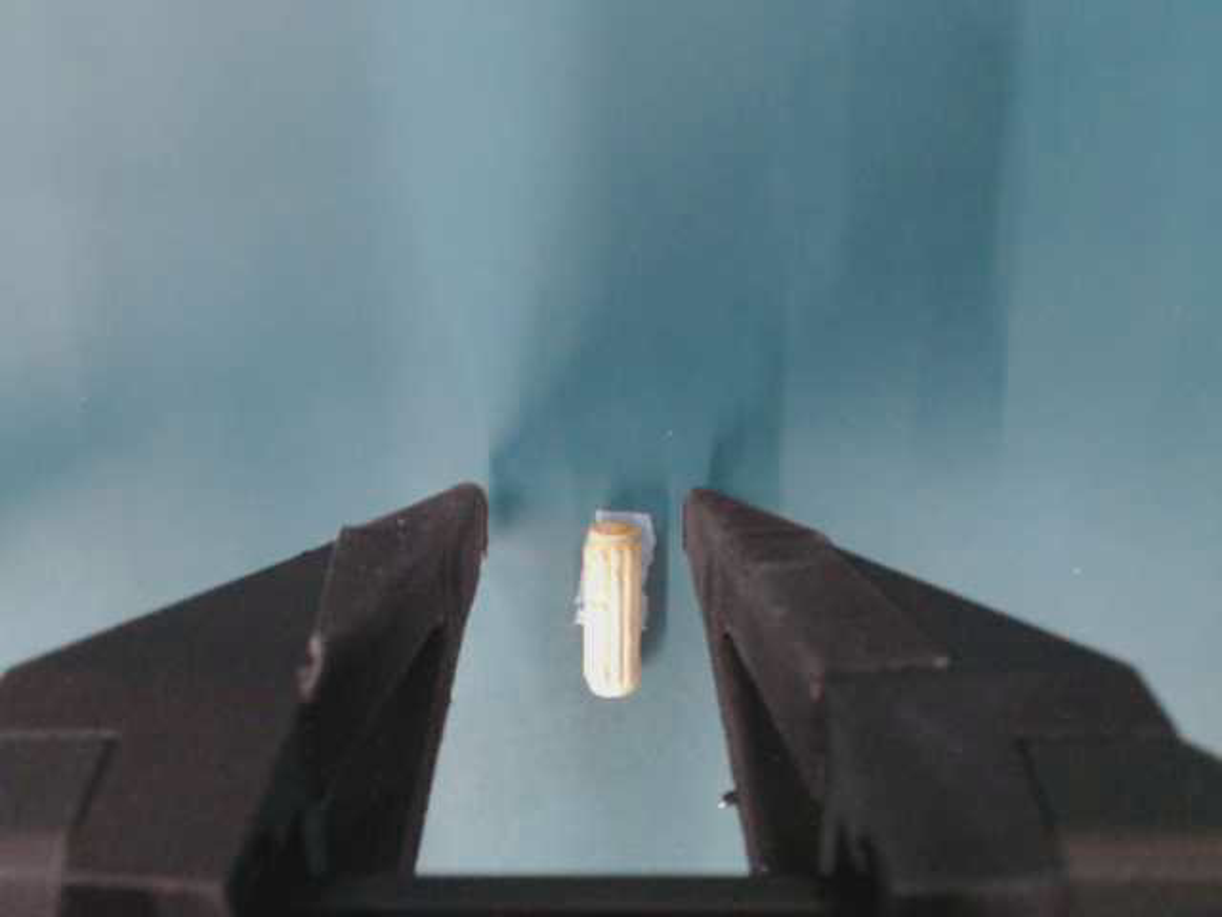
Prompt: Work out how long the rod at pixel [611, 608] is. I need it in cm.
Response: around 2.6 cm

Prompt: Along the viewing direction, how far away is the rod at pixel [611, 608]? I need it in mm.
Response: Around 179 mm.

